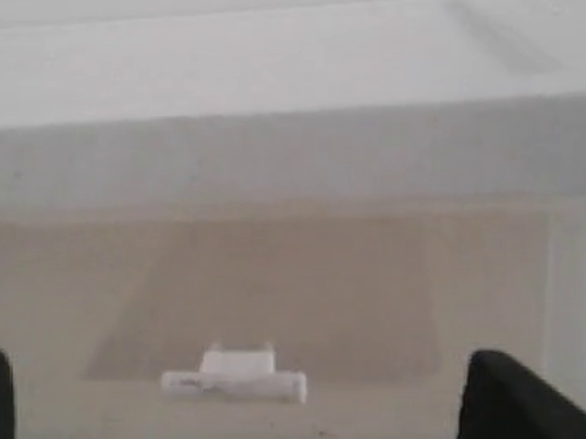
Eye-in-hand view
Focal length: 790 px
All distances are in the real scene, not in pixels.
<question>I'd like to know the distance between the spot at column 431, row 404 and the spot at column 367, row 118.</question>
<answer>7.4 cm.</answer>
<question>Compare the spot at column 431, row 404 with the spot at column 367, row 118: which one is closer to the camera?</question>
<answer>The spot at column 367, row 118.</answer>
<question>Say whether the spot at column 89, row 420 sits closer to the lens than the spot at column 142, row 16 does.</question>
<answer>Yes.</answer>
<question>between the spot at column 58, row 125 and the spot at column 477, row 8 which is further from camera</question>
<answer>The spot at column 477, row 8.</answer>
<question>Find the distance between the spot at column 278, row 112 and the camera.</question>
<answer>14.6 cm.</answer>
<question>Estimate the distance that separates the spot at column 142, row 16 and the spot at column 477, row 8.</question>
<answer>16.7 cm.</answer>
